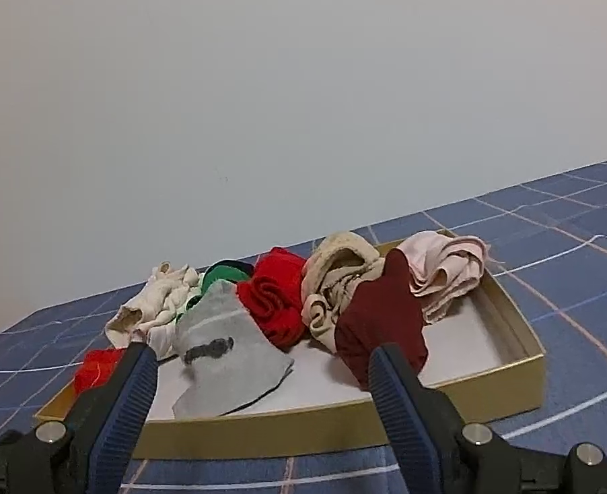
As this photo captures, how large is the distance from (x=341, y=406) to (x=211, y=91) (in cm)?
48.5

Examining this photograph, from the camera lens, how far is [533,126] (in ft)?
1.691

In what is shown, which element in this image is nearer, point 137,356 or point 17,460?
point 17,460

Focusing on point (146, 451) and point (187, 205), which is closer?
point (146, 451)

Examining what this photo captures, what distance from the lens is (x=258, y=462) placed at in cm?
17.5

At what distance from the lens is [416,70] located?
508 millimetres

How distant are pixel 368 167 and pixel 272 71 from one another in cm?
18.4

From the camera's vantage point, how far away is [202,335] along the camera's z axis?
9.67 inches

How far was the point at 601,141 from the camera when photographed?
1.670 feet

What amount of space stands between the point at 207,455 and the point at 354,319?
0.100 meters

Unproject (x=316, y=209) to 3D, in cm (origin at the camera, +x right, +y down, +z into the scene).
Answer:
(1.9, -5.2, 58.2)

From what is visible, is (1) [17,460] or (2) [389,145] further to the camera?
(2) [389,145]

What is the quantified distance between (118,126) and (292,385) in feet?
1.609

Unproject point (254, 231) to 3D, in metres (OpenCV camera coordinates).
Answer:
(-0.071, -0.022, 0.597)

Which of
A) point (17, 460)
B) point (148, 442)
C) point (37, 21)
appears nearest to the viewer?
point (17, 460)

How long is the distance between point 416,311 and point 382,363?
0.134m

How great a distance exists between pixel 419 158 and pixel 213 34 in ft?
1.077

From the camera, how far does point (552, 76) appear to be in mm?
490

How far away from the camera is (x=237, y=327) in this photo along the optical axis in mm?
250

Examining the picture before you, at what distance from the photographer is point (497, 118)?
0.518 metres

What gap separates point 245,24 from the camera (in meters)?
0.498

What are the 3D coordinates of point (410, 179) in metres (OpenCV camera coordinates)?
(0.149, -0.092, 0.558)

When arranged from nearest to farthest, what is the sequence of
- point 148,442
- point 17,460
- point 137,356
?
point 17,460 → point 137,356 → point 148,442
